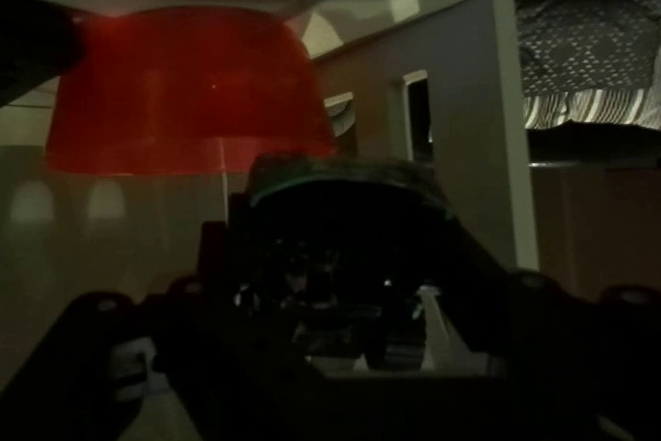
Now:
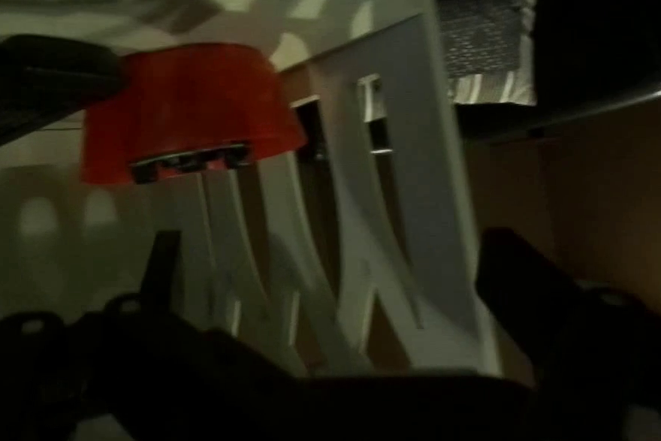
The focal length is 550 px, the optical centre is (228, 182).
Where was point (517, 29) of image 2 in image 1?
[653, 41]
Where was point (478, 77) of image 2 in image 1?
[598, 92]
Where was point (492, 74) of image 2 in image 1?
[616, 91]
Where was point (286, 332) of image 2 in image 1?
hidden
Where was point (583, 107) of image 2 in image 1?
out of view
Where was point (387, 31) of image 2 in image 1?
[446, 12]
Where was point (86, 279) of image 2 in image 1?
[80, 278]
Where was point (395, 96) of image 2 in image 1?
[448, 100]
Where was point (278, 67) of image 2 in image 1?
[308, 54]
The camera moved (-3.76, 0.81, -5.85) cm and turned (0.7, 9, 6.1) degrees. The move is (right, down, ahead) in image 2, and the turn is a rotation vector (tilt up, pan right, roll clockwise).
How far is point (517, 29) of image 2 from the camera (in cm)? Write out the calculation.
In image 1: (653, 41)
Lens distortion: small
Without the rotation = (653, 41) rotated by (-0.7, -9, -6.1) degrees = (513, 26)
Disparity in x = 513 − 517 = -4 px, too small to triangulate
Estimated depth ≈ 141.4 cm
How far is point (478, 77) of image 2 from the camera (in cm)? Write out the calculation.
In image 1: (598, 92)
Lens distortion: small
Without the rotation = (598, 92) rotated by (-0.7, -9, -6.1) degrees = (473, 75)
Disparity in x = 473 − 478 = -5 px, too small to triangulate
Estimated depth ≈ 144.3 cm
